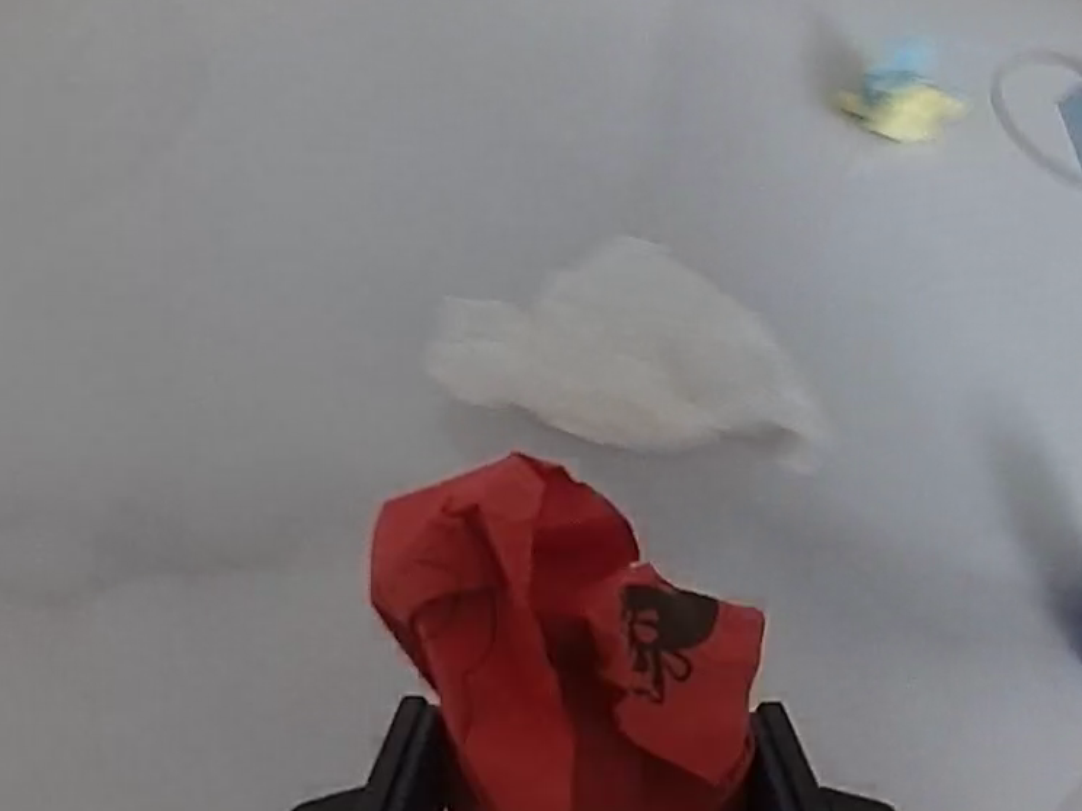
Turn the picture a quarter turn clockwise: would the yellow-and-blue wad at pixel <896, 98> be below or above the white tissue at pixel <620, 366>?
below
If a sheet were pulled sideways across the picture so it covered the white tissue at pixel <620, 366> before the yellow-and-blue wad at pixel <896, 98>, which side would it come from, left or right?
left
